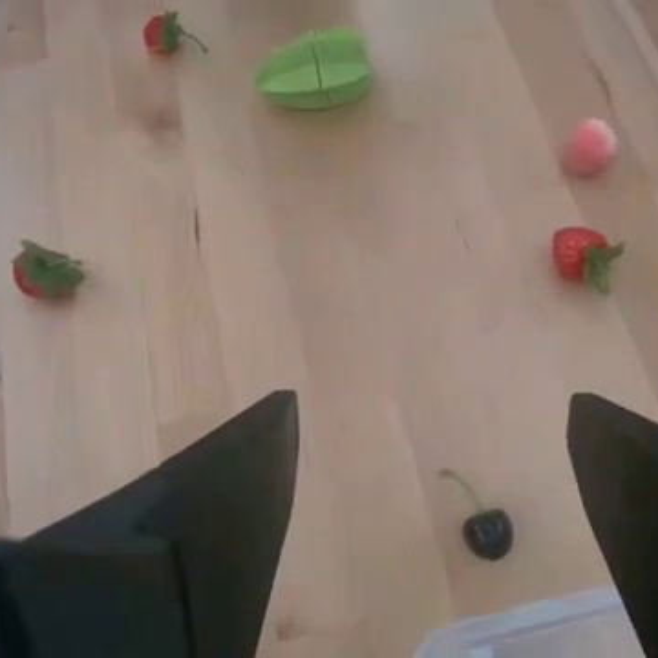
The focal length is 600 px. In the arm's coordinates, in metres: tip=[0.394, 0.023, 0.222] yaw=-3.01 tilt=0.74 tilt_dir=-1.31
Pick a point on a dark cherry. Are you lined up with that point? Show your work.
Dark cherry: at (485, 532)
Where the gripper would land if lowered straight down: (454, 512)
Offset right in the image ≈ 0.016 m
Offset up in the image ≈ -0.010 m
Image right, in the arm's axes = (cos(yaw), sin(yaw)) = (cos(-3.01), sin(-3.01)) = (-0.991, -0.131)
Image up, in the arm's axes = (-sin(yaw), cos(yaw)) = (0.131, -0.991)
Move = offset right * image right + offset up * image up = 0.016 * (-0.991, -0.131) + (-0.010) * (0.131, -0.991) = (-0.017, 0.008) m
New position = tip + move = (0.394, 0.023) + (-0.017, 0.008) = (0.377, 0.031) m
Length of the move = sqrt((-0.017)^2 + 0.008^2) = 0.019 m
Lined up (within 0.02 m)? 0.019 < 0.02, so yes
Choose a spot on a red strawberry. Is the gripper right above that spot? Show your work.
Red strawberry: at (582, 254)
Where the gripper would land if lowered straight down: (454, 512)
Offset right in the image ≈ 0.078 m
Offset up in the image ≈ 0.138 m
Image right, in the arm's axes = (cos(yaw), sin(yaw)) = (cos(-3.01), sin(-3.01)) = (-0.991, -0.131)
Image up, in the arm's axes = (-sin(yaw), cos(yaw)) = (0.131, -0.991)
Move = offset right * image right + offset up * image up = 0.078 * (-0.991, -0.131) + 0.138 * (0.131, -0.991) = (-0.059, -0.147) m
New position = tip + move = (0.394, 0.023) + (-0.059, -0.147) = (0.335, -0.124) m
Length of the move = sqrt((-0.059)^2 + (-0.147)^2) = 0.158 m
Lined up (within 0.02 m)? 0.158 >= 0.02, so no
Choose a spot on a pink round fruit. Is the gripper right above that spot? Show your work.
Pink round fruit: at (589, 145)
Where the gripper would land if lowered straight down: (454, 512)
Offset right in the image ≈ 0.091 m
Offset up in the image ≈ 0.214 m
Image right, in the arm's axes = (cos(yaw), sin(yaw)) = (cos(-3.01), sin(-3.01)) = (-0.991, -0.131)
Image up, in the arm's axes = (-sin(yaw), cos(yaw)) = (0.131, -0.991)
Move = offset right * image right + offset up * image up = 0.091 * (-0.991, -0.131) + 0.214 * (0.131, -0.991) = (-0.062, -0.224) m
New position = tip + move = (0.394, 0.023) + (-0.062, -0.224) = (0.332, -0.201) m
Length of the move = sqrt((-0.062)^2 + (-0.224)^2) = 0.232 m
Lined up (within 0.02 m)? 0.232 >= 0.02, so no
